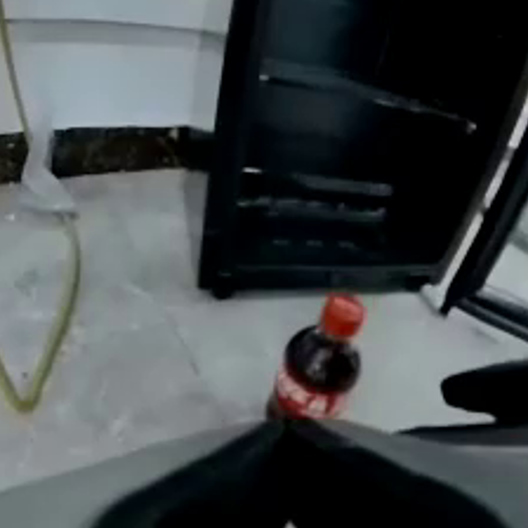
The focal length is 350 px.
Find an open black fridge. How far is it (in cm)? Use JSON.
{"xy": [413, 1], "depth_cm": 53.9}
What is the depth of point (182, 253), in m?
0.53
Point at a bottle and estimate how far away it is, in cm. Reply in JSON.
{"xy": [319, 366], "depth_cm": 25.1}
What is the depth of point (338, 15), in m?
0.56
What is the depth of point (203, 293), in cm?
46.4
